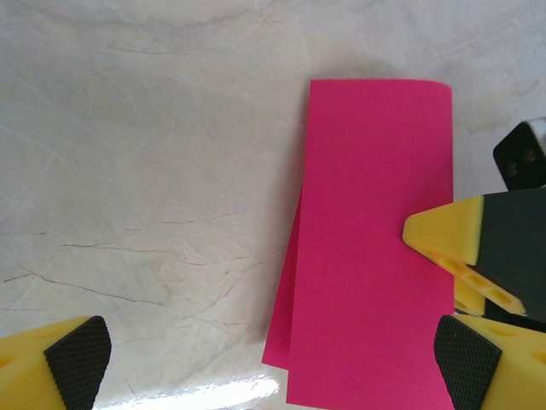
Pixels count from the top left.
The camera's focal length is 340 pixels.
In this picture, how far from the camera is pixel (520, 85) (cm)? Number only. 38.7
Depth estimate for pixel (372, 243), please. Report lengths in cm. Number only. 18.9
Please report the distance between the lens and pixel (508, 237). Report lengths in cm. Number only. 14.7
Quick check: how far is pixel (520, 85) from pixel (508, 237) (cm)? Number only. 34.1
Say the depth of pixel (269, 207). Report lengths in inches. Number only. 8.1
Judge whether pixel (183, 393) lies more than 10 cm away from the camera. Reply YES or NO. YES
